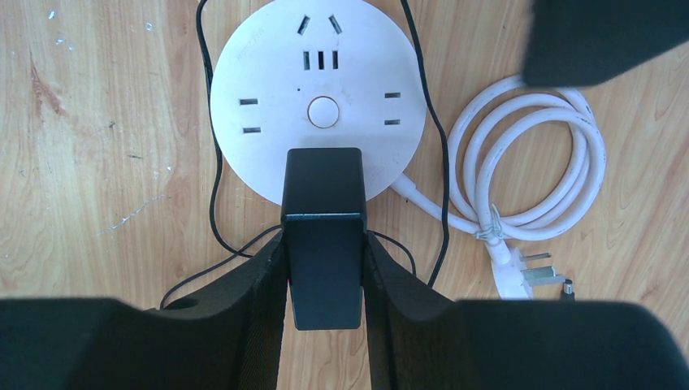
The longest side of the black plug block seen at (322,232) is approximately 77 millimeters.
A straight line from the round white power strip seen at (317,106) to the black plug block seen at (322,232) would be 65 millimeters long.
Checking the round white power strip seen at (317,106) against the black plug block seen at (322,232), the one with less depth is the black plug block.
